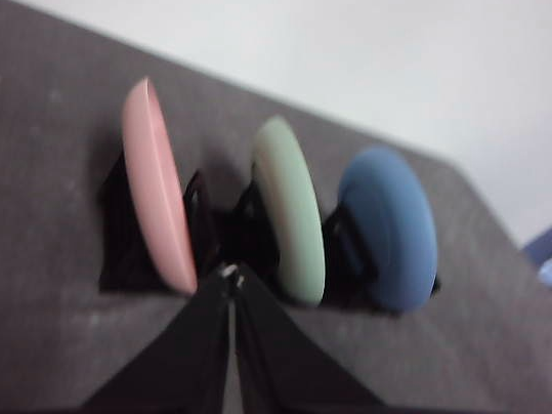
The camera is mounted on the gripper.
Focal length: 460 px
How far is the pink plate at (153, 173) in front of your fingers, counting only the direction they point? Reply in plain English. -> Roughly 206 millimetres.
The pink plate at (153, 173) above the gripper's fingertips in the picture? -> Yes.
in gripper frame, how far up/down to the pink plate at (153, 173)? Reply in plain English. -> Move 49 millimetres down.
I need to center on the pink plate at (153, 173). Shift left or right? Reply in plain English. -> The pink plate at (153, 173)? left.
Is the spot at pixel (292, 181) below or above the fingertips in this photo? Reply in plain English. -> The spot at pixel (292, 181) appears above the fingertips in the photo.
